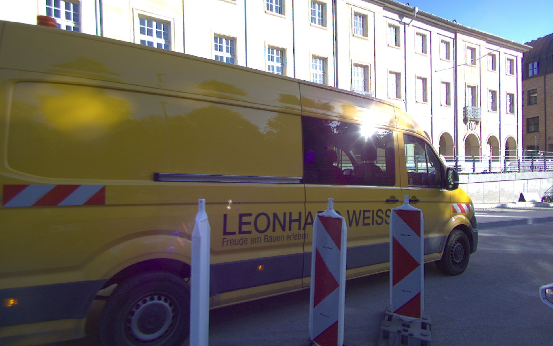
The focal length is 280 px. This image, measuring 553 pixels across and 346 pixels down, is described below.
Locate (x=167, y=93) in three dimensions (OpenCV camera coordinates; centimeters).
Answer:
(-93, -65, 235)

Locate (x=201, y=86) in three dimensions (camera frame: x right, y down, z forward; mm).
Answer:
(-683, -756, 2507)

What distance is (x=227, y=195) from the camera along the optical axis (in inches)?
99.6

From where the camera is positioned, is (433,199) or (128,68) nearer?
(128,68)

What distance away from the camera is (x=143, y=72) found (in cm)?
229

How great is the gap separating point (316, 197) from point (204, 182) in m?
1.22

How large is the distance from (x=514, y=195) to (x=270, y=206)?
26.8 meters

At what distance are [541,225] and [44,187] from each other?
12.8 m

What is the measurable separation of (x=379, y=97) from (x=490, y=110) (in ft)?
109

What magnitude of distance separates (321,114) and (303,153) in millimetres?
546

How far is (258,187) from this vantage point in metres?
2.70

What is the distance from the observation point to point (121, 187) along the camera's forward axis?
2128mm

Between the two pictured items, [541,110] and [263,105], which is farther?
[541,110]

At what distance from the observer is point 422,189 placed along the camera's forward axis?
4.01 m

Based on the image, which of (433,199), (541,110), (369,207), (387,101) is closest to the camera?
(369,207)

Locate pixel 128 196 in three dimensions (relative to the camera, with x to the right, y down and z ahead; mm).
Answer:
(-1139, 156, 2153)

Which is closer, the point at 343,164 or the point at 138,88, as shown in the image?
the point at 138,88

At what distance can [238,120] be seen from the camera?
2673 mm

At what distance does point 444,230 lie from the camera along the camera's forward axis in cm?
430

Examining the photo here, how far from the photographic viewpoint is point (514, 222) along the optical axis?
9.78m

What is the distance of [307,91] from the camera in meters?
3.14

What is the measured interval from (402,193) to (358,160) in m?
0.63

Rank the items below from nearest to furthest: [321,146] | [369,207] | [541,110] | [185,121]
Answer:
1. [185,121]
2. [321,146]
3. [369,207]
4. [541,110]
